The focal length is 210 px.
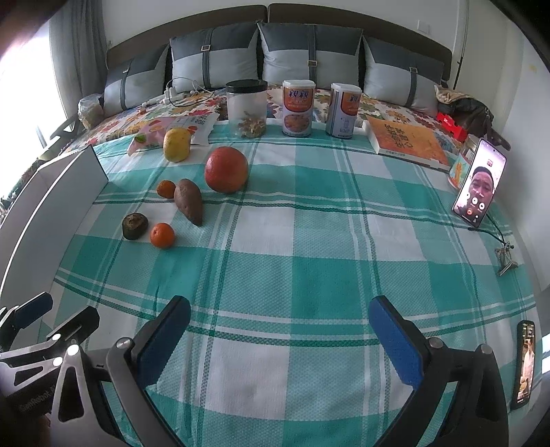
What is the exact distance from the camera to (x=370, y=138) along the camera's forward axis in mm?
413

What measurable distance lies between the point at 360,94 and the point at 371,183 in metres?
0.20

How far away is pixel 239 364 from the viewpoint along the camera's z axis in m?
0.17

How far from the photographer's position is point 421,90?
0.80m

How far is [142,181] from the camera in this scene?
33.0 cm

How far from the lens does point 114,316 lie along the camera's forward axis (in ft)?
0.60

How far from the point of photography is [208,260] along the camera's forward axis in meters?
0.23

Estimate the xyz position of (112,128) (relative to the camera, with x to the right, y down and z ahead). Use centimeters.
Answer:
(-88.5, -57.9, 76.3)

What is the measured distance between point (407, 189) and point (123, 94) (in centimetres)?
158.1

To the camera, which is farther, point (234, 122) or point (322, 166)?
point (234, 122)

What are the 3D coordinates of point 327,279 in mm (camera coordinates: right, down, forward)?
(54, 46, 222)

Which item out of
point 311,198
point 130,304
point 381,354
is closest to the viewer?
point 381,354

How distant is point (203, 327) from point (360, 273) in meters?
0.18

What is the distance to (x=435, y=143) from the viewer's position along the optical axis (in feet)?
1.26

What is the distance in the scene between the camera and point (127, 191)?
314 mm

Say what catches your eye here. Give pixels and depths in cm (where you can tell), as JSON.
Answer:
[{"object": "clear jar", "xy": [246, 108]}, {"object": "book", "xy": [406, 143], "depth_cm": 37.9}, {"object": "sweet potato", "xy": [188, 201], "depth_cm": 25.5}, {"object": "propped phone", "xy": [480, 184]}, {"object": "yellow fruit", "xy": [176, 144], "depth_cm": 32.4}, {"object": "big red fruit", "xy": [226, 169], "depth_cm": 26.0}]

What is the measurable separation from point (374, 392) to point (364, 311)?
0.09 meters
